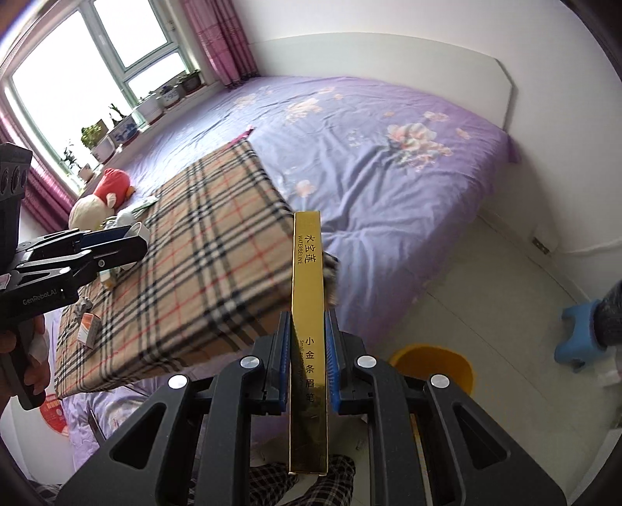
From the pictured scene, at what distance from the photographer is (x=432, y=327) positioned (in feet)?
2.65

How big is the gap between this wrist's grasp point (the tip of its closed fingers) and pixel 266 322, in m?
0.08

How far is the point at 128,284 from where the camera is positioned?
266 millimetres

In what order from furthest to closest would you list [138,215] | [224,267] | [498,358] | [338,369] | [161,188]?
1. [498,358]
2. [161,188]
3. [138,215]
4. [224,267]
5. [338,369]

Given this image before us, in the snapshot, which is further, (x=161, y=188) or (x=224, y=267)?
(x=161, y=188)

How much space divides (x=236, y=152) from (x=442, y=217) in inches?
17.89

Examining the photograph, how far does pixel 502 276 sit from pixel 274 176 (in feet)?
3.44

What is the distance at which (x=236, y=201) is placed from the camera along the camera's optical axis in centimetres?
28.5

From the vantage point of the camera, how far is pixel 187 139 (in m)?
1.21

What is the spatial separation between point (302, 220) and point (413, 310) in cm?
85.0

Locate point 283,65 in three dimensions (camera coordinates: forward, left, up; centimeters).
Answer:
(127.4, 18.8, 132.8)

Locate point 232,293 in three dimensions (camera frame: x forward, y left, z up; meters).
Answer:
(0.203, 0.069, -0.033)

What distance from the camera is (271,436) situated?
1.330 feet

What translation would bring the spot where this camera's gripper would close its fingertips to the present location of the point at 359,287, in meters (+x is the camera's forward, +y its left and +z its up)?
(0.324, -0.093, -0.024)

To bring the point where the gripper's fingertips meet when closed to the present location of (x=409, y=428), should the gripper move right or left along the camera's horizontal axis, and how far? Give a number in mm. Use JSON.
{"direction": "right", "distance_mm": 25}

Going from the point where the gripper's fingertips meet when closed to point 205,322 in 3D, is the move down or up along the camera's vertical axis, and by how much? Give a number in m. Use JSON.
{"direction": "down", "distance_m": 0.022}

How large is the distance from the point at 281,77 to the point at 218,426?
186.2 cm

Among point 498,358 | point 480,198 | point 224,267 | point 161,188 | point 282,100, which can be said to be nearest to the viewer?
point 224,267

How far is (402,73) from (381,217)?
0.80 metres

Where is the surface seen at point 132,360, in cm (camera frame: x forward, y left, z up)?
(19.0, 19.5, -11.4)

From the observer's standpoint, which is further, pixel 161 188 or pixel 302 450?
pixel 161 188

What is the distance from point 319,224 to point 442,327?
2.866ft

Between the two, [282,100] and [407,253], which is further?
[282,100]

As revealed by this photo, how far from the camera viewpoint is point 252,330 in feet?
0.65

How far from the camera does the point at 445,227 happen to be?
1.596ft

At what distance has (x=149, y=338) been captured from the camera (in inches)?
7.88

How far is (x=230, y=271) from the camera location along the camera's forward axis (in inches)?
8.61
